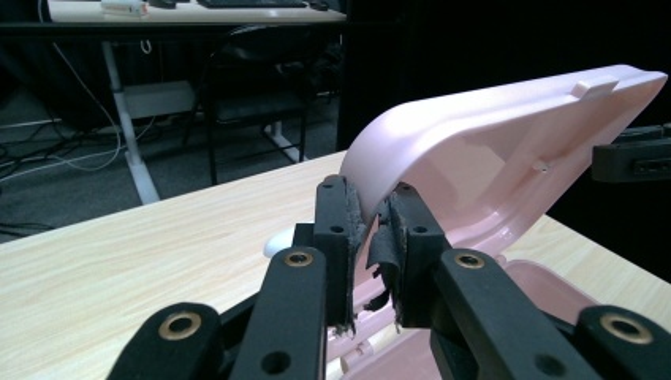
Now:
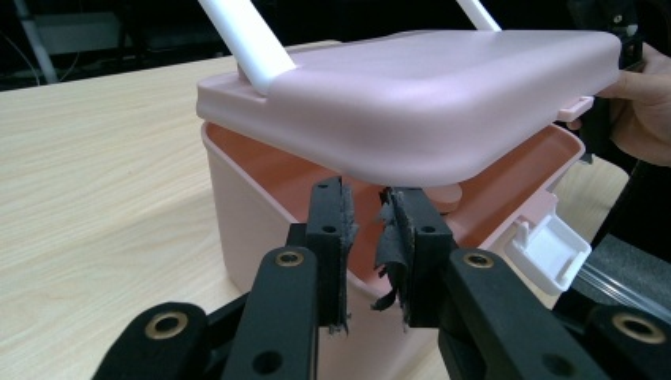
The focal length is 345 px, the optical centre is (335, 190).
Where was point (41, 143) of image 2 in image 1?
[135, 286]
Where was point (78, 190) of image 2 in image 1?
hidden
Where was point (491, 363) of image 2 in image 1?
on the gripper
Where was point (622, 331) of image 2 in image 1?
on the gripper
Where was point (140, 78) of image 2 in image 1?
[221, 195]
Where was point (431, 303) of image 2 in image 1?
on the gripper
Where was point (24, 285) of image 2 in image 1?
out of view
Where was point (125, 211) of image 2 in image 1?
out of view
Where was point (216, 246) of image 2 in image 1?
out of view
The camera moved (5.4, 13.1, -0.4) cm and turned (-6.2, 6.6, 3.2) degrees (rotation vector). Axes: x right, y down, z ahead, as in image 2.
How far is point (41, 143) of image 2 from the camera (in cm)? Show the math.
Same point in image 1: (135, 286)
Lens distortion: small
Corrected for the turn = (135, 286) rotated by (6.2, -6.6, -3.2) degrees = (89, 265)
Shift in y = 265 - 143 = 122 px
Pixels from centre = 265 - 190 = 75 px
Depth = (focal length · move down - pixels from centre · move ahead) / shift = (345 · 13.1 - 75 · (-0.4)) / 122 = (4519.5 - (-30)) / 122 = 4549.5 / 122 = 37.3 cm
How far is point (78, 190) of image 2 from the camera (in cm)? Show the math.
Same point in image 1: hidden, so can't triangulate
Depth by eye ≈ 31.6 cm
